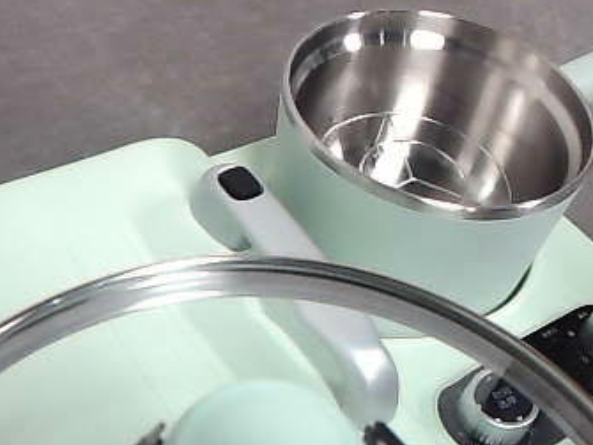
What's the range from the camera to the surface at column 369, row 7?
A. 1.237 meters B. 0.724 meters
B. 0.724 meters

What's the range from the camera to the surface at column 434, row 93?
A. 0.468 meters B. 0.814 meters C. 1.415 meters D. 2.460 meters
A. 0.468 meters

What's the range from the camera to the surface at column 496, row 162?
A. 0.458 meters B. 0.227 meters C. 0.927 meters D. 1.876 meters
A. 0.458 meters

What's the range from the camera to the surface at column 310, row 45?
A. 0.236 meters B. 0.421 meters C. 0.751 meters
B. 0.421 meters

